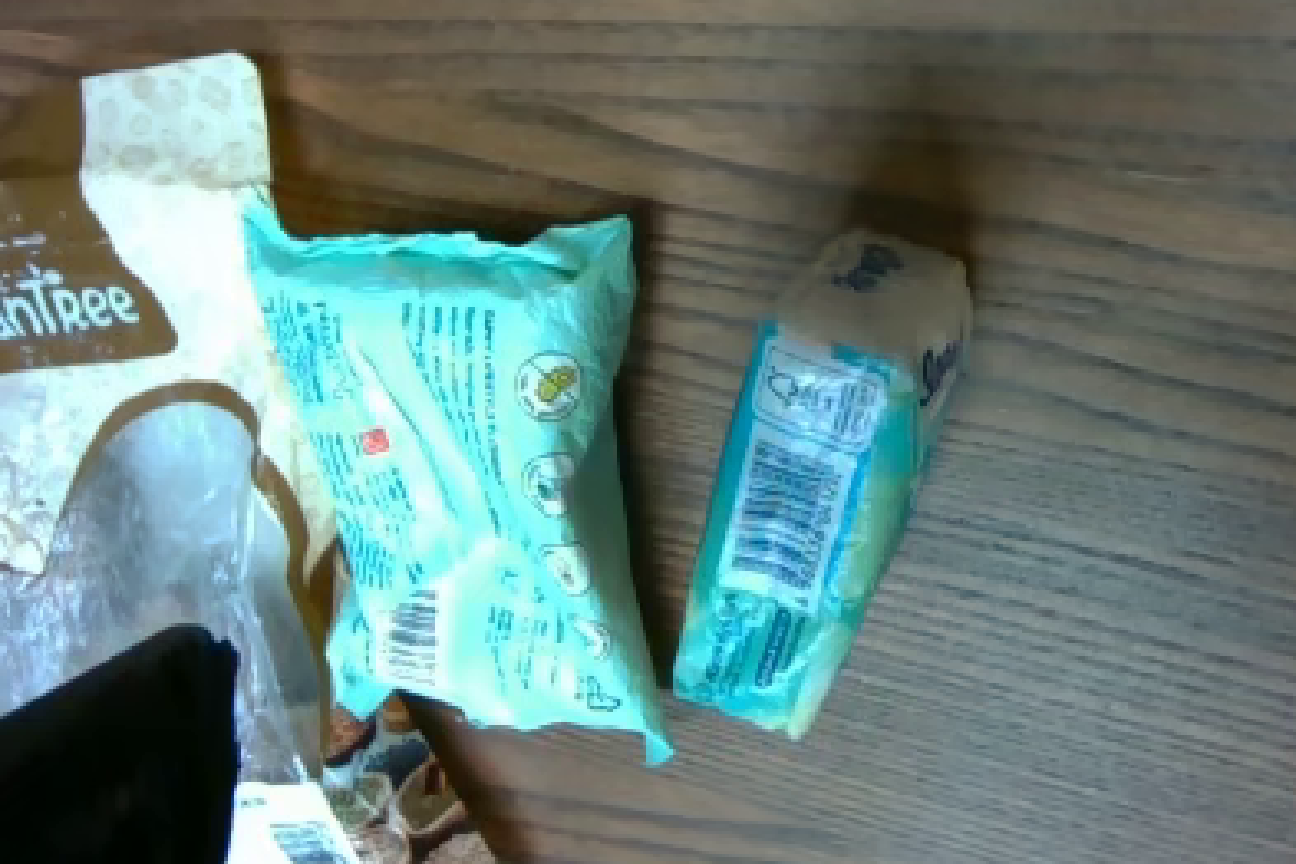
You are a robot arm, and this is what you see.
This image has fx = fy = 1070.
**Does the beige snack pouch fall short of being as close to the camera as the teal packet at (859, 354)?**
Yes.

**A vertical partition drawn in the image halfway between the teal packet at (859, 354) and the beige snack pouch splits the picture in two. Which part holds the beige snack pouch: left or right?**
Left.

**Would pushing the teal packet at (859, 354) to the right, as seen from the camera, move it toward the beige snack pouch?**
No.

